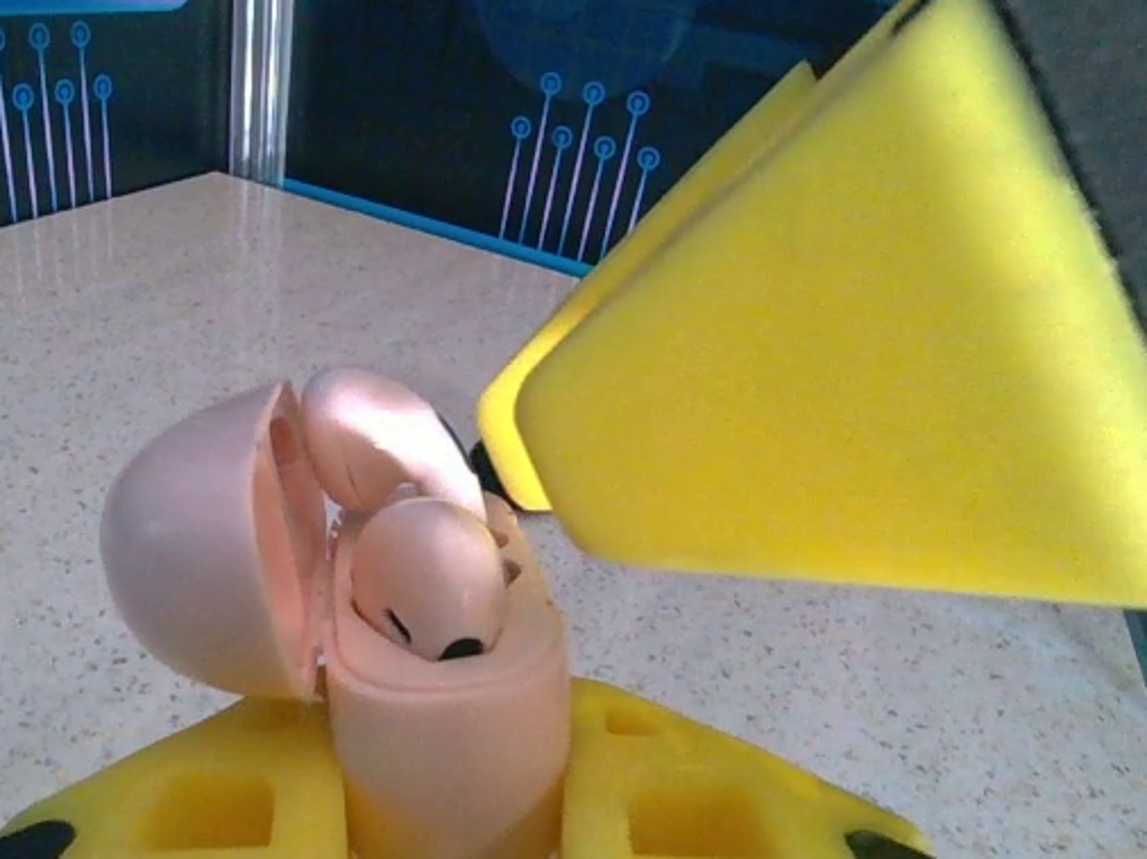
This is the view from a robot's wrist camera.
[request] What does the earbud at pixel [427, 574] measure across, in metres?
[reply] 0.013m
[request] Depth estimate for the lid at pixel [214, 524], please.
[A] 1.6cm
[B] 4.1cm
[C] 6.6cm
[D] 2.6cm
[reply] [C] 6.6cm
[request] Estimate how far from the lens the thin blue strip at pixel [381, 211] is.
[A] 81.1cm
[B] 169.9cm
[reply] [A] 81.1cm
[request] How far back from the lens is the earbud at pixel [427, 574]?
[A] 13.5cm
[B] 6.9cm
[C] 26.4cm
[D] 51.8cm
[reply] [B] 6.9cm
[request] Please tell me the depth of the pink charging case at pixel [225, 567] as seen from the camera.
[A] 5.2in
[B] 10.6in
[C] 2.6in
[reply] [C] 2.6in
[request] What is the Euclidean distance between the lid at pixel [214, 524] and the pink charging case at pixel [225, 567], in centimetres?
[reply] 0.3cm
